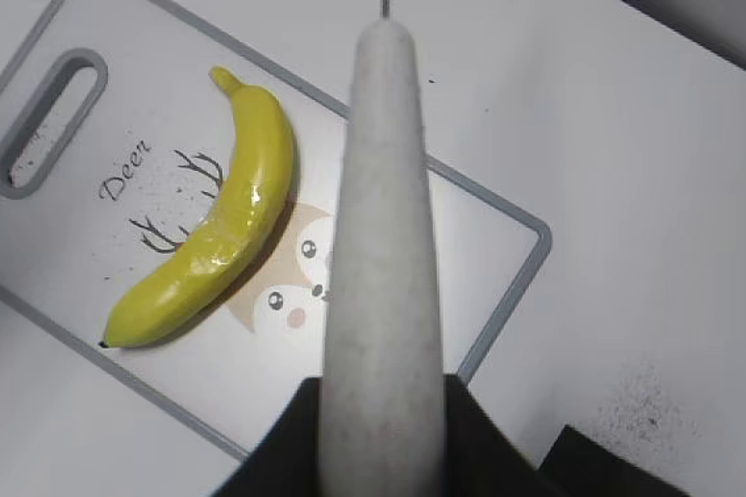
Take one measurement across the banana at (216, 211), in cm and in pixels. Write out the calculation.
Actual size ≈ 15.8 cm
Edges: (165, 336), (267, 90)
Size in the image = √((267 − 165)² + (336 − 90)²) = 266 px
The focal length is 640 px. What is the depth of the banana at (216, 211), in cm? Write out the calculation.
Depth = focal length × actual size / size in the image = 640 × 15.8 / 266 = 38.0 cm
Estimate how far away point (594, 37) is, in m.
0.400
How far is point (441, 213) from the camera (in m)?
0.394
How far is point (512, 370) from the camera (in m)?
0.389
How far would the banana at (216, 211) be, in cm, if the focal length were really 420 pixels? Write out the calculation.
Depth = focal length × actual size / size in the image = 420 × 15.8 / 266 = 24.9 cm
